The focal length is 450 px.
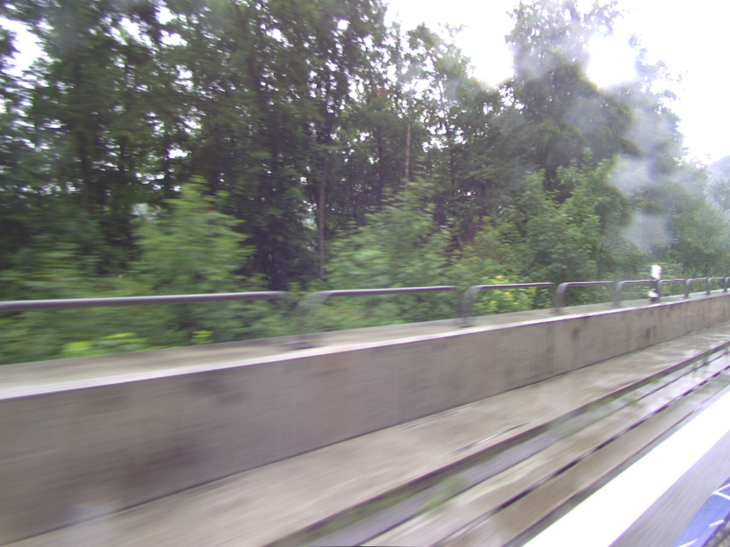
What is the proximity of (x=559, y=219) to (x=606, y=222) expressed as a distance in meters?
5.00

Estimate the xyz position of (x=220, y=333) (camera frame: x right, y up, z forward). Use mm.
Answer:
(-2588, -1034, 8117)

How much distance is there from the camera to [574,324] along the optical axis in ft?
19.2

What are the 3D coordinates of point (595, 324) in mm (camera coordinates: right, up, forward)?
(3196, -678, 6286)

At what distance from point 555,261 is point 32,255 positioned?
16.3 meters

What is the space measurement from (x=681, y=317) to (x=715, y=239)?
27040 millimetres

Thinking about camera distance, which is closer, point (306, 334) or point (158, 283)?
point (158, 283)

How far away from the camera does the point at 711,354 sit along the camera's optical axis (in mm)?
7171

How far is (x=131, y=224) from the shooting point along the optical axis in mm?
16157

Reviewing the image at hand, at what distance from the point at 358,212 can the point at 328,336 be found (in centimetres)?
1825

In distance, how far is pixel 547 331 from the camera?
5.46 meters

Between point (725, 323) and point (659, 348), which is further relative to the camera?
point (725, 323)

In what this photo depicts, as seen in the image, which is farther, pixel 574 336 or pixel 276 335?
pixel 276 335

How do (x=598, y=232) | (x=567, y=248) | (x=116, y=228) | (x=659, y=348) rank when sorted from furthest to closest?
(x=116, y=228)
(x=598, y=232)
(x=567, y=248)
(x=659, y=348)

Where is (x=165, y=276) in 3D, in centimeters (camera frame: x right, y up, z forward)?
(-345, -6, 783)

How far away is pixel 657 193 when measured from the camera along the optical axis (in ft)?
104

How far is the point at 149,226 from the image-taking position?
871 cm

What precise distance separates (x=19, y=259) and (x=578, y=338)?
15.2m

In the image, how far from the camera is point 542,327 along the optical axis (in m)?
5.37

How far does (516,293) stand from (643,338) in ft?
19.5

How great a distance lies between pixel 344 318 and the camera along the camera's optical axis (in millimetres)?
8398

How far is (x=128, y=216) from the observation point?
15978mm

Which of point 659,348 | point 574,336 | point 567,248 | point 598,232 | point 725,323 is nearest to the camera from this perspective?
point 574,336
